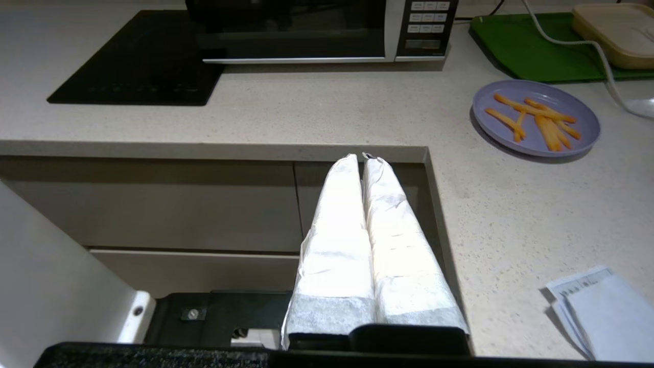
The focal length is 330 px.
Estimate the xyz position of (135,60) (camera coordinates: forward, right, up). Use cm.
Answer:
(71.5, -42.2, 27.0)

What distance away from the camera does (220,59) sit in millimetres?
664

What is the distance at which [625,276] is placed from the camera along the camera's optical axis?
1.255ft

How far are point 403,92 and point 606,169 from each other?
0.344 m

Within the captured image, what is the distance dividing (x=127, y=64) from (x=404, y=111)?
59.7 cm

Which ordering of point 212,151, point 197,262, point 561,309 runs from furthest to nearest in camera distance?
1. point 197,262
2. point 212,151
3. point 561,309

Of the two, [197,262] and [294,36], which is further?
[197,262]

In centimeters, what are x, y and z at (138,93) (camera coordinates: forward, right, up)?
(63.4, -36.7, 17.5)

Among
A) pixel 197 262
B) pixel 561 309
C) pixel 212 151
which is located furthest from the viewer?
pixel 197 262

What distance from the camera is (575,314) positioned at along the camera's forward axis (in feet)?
1.132

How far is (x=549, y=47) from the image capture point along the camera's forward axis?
28.36 inches

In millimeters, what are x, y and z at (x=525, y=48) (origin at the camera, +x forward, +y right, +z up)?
(719, 438, 299)

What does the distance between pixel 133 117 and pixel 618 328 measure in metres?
0.753

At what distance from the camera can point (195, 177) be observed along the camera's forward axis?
636 millimetres

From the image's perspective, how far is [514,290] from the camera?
37.4 centimetres

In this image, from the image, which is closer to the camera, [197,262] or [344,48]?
[344,48]

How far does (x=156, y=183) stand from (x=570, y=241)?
2.294 feet

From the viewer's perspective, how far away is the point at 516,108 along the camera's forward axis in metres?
0.585

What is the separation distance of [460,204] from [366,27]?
14.74 inches

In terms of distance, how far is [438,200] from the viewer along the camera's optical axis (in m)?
0.469

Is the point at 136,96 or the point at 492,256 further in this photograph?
the point at 136,96

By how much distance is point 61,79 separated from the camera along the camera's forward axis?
2.234 feet

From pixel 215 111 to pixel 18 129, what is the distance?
1.148 ft
